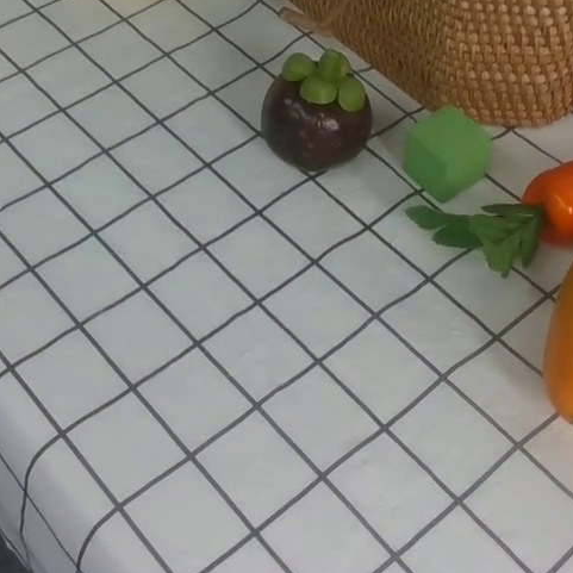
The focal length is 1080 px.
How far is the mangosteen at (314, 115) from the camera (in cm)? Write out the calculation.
Real size ≈ 6.7 cm
Edge pixels: (296, 54), (330, 167)
Size in pixels = √((330 - 296)² + (167 - 54)²) = 118 px
Distance from the camera = focal length × real size / size in pixels = 1080 × 6.7 / 118 = 61.3 cm
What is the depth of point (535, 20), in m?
0.588
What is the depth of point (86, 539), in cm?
48.7
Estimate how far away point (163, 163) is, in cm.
63.5
